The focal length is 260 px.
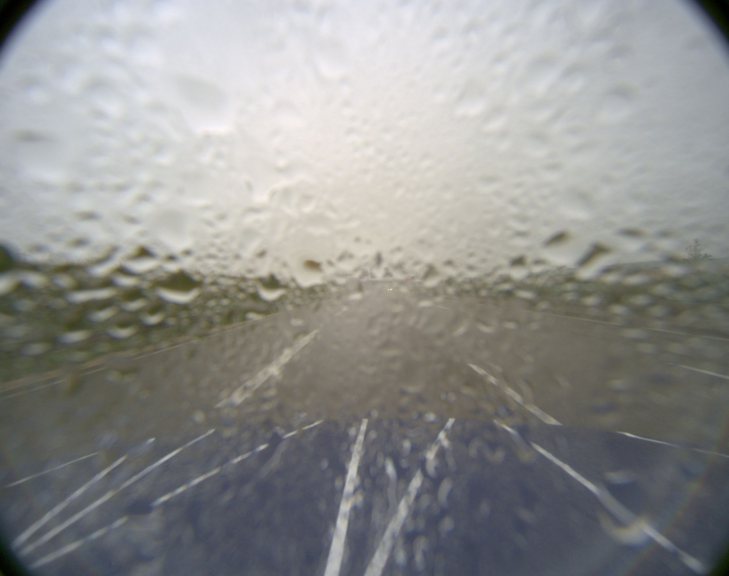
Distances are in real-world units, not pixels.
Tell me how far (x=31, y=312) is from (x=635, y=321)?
22.2m

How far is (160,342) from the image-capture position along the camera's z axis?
896 cm

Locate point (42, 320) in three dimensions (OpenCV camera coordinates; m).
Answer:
(-11.43, 1.04, 9.06)

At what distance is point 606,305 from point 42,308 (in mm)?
22302

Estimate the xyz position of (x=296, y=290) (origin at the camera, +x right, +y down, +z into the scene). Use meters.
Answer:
(-11.04, -0.11, 40.40)

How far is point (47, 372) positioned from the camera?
573 cm

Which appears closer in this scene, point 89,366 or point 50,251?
point 89,366

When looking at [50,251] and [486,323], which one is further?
[50,251]

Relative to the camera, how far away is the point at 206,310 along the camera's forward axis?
53.6 ft

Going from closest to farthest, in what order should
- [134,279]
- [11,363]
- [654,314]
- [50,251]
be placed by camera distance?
[11,363] < [654,314] < [50,251] < [134,279]

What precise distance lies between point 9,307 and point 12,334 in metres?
1.49

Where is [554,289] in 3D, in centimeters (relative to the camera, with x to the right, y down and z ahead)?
(1131, -10, 1533)

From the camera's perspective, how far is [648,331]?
8453 millimetres

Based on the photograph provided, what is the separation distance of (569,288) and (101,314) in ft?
73.7

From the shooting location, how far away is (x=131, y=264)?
15.2m

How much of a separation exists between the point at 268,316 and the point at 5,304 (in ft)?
33.8

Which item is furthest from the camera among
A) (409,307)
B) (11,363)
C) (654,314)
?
(409,307)

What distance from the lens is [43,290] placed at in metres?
9.84

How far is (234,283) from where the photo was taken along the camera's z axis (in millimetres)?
24218

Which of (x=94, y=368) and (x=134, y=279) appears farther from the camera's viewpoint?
(x=134, y=279)

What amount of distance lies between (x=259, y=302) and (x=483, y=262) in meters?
24.2

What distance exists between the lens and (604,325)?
993 cm

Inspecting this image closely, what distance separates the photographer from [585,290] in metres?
13.0
